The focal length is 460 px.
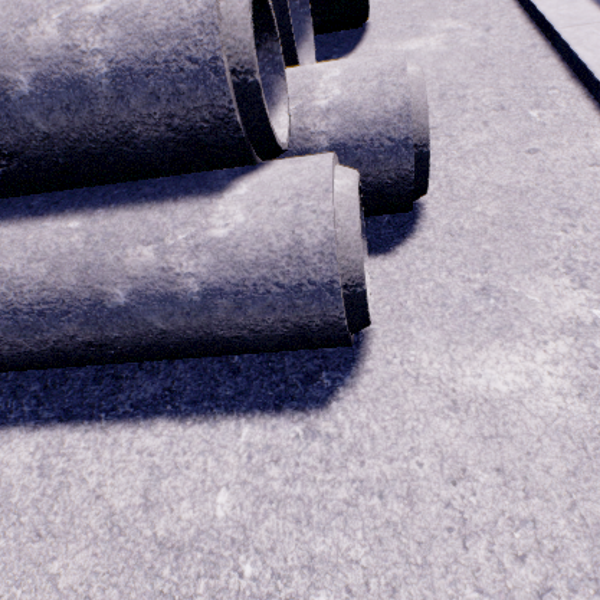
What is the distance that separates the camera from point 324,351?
8.86 feet

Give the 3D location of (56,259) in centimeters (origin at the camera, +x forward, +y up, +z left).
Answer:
(235, 19, 120)

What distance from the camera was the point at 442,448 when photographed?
7.07ft

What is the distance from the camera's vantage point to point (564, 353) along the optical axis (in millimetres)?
2379

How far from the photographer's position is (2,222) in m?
2.51

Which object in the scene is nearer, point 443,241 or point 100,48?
point 100,48

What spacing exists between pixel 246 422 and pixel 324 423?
16.9 inches

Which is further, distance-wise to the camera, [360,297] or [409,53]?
[409,53]

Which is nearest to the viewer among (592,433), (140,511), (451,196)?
(592,433)

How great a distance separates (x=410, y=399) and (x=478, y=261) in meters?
1.14

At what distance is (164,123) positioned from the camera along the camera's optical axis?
87.7 inches

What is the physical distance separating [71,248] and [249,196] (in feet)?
3.04

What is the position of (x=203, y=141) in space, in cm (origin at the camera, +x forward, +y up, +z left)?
(229, 75, 46)

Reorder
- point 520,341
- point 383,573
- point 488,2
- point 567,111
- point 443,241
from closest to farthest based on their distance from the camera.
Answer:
point 383,573 → point 520,341 → point 443,241 → point 567,111 → point 488,2

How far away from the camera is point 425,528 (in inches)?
75.6

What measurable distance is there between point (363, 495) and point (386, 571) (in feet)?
1.09

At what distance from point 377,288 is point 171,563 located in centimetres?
191

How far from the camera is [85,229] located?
2.36 metres

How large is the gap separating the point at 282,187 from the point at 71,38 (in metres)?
1.11

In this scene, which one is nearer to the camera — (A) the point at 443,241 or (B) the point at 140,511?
(B) the point at 140,511

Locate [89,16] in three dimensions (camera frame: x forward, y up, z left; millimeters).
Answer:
(2131, 1219, 905)

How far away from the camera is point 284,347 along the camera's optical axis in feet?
8.22

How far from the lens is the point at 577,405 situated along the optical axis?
2.17 m
